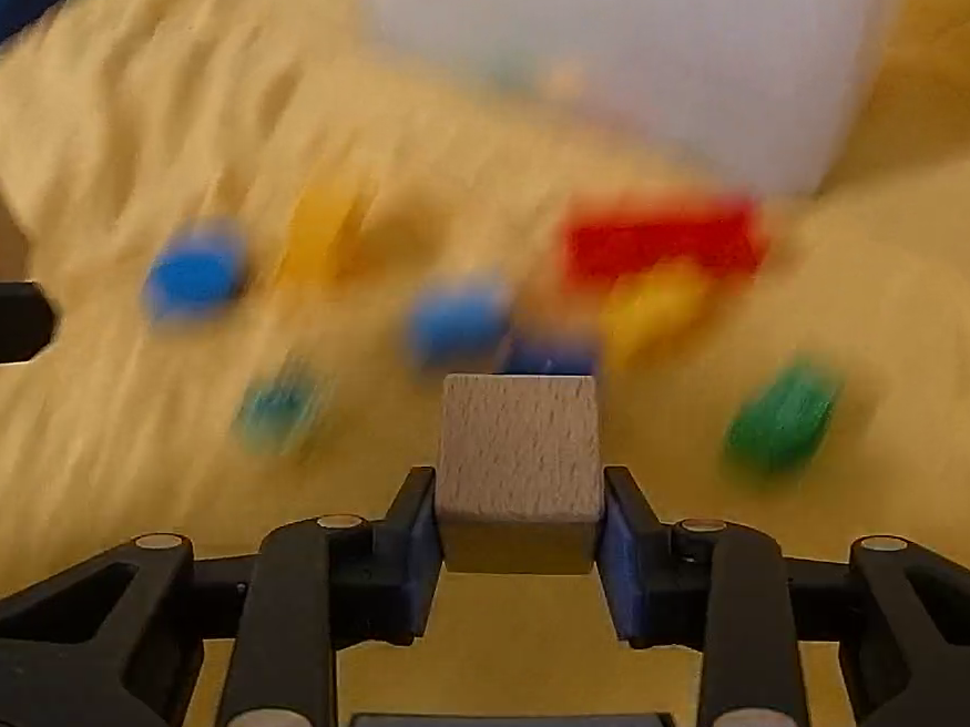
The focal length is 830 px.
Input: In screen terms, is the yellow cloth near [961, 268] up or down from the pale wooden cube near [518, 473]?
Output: up
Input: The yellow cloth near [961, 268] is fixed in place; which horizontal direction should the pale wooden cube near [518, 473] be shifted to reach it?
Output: right
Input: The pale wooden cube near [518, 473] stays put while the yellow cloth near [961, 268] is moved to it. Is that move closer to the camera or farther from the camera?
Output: closer
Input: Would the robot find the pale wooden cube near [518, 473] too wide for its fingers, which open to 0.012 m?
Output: yep
